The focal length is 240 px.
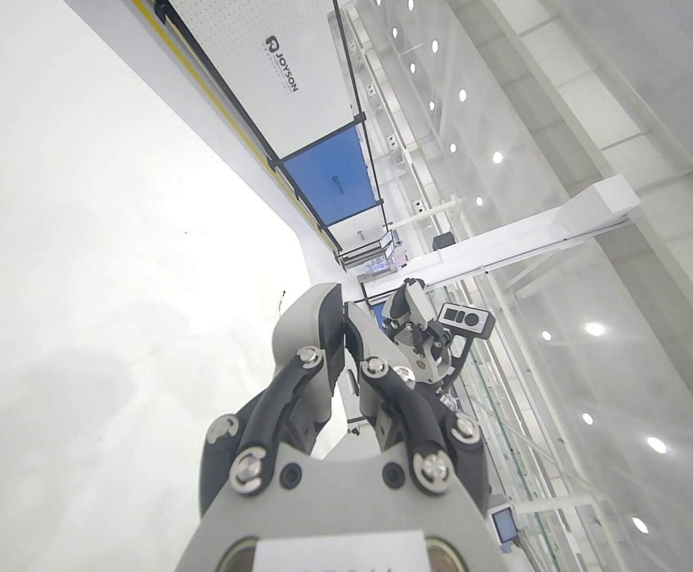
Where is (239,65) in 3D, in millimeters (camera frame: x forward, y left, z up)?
(1576, 642, 1459)

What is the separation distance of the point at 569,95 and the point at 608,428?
364.7cm

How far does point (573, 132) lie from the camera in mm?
2397

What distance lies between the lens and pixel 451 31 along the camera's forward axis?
3.421 meters

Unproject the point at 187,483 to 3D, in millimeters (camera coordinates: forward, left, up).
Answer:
(219, 137, -179)

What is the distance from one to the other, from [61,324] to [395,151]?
5243 millimetres

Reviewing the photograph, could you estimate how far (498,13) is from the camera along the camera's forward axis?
277.1cm

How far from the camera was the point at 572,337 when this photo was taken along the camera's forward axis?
2.998 meters

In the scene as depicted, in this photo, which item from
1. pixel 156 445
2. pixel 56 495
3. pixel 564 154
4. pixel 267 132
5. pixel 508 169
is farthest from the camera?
pixel 508 169

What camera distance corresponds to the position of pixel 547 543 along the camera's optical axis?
356.1cm

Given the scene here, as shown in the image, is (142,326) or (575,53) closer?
(142,326)

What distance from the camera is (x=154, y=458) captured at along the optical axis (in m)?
0.201

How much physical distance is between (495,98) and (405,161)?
157.5cm

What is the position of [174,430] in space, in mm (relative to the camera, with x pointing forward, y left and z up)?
(223, 152, -133)

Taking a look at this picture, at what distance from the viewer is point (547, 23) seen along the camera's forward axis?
8.348 feet

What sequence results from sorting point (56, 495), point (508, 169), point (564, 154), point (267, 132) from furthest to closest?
point (508, 169)
point (564, 154)
point (267, 132)
point (56, 495)

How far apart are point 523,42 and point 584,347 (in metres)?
3.497

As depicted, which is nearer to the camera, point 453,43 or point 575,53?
point 575,53

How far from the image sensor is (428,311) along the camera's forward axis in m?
0.253

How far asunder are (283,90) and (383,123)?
3.562 meters

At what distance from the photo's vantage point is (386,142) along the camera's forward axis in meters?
4.546

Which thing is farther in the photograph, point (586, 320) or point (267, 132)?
point (586, 320)

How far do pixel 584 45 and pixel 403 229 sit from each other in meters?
2.704
